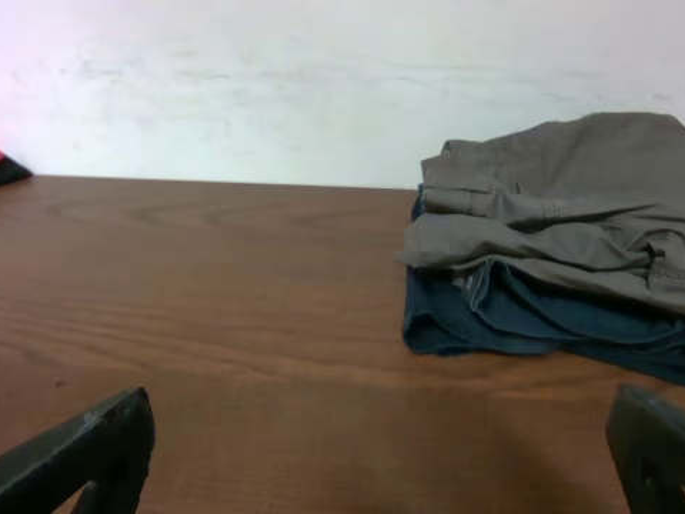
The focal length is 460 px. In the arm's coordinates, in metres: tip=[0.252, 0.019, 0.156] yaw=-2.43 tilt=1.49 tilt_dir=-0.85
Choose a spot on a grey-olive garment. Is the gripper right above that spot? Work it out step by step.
Grey-olive garment: at (591, 199)
Spot straight below the gripper: below the picture
Error right in the picture ≈ 0.148 m
Error up in the picture ≈ 0.239 m
Picture right, in the arm's axes = (cos(yaw), sin(yaw)) = (cos(-2.43), sin(-2.43)) = (-0.757, -0.653)
Picture up, in the arm's axes = (-sin(yaw), cos(yaw)) = (0.653, -0.757)
Move = error right · picture right + error up · picture up = 0.148 · (-0.757, -0.653) + 0.239 · (0.653, -0.757) = (0.044, -0.278) m
New position = tip + move = (0.252, 0.019) + (0.044, -0.278) = (0.296, -0.259) m
Length of the move = √(0.044² + (-0.278)²) = 0.281 m
Lined up (within 0.02 m)? 0.281 ≥ 0.02, so no
